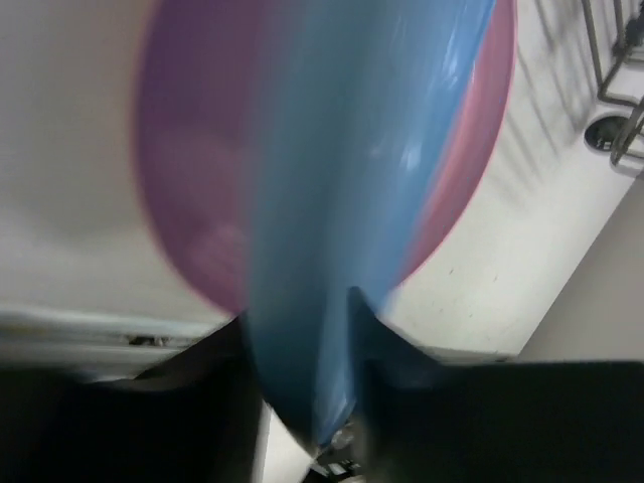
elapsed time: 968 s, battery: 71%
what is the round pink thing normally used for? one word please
eating
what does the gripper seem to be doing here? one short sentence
it seems to be handling a blue dish over a pink one.
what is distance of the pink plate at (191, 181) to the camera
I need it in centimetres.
About 15.1 cm.
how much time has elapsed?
968 s
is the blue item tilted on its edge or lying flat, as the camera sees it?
tilted on its edge
